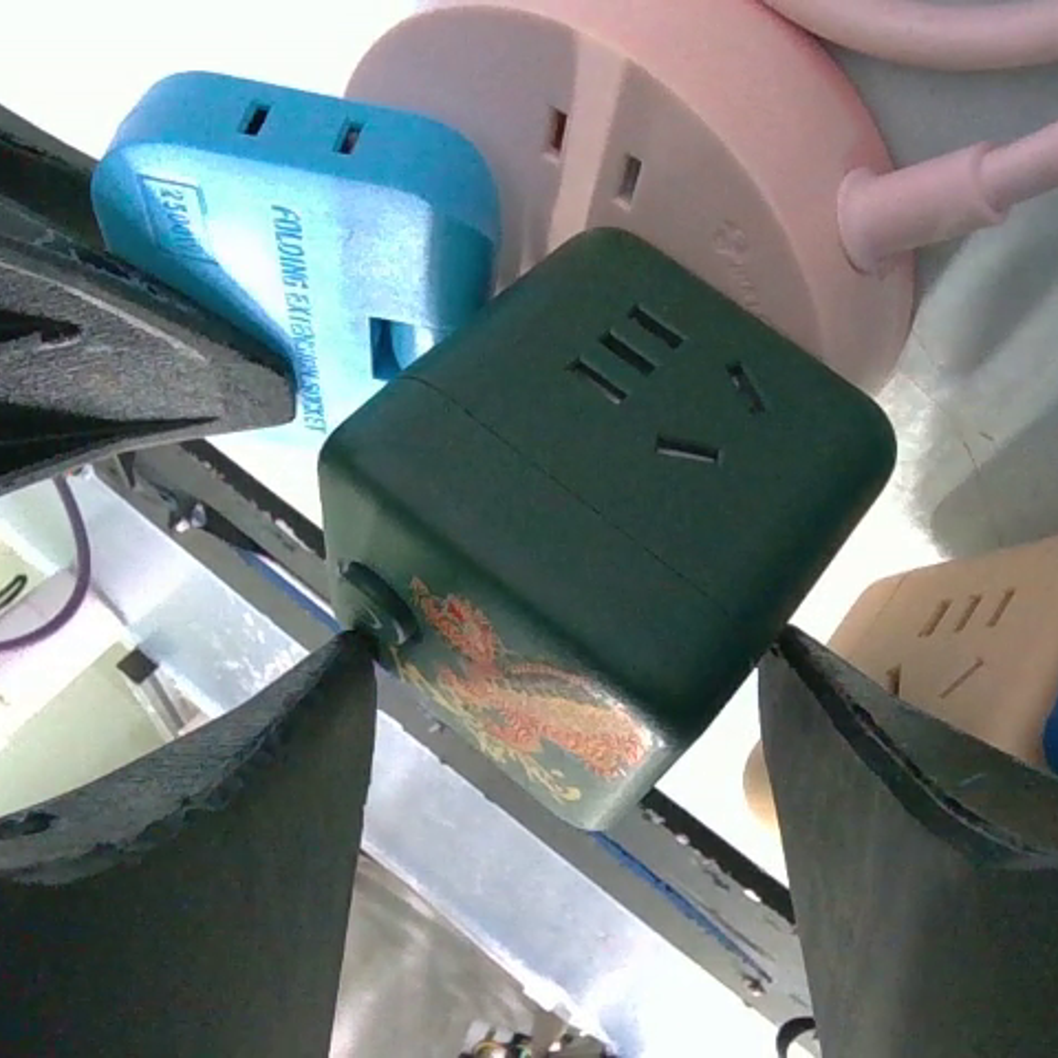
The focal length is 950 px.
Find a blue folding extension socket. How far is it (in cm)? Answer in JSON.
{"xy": [289, 199], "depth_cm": 13.7}
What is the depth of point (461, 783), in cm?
49.7
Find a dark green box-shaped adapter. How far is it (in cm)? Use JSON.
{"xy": [602, 483], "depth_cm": 11.9}
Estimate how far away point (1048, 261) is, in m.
0.132
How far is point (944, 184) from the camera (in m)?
0.126
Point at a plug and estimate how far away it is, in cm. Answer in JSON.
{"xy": [660, 137], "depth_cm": 13.4}
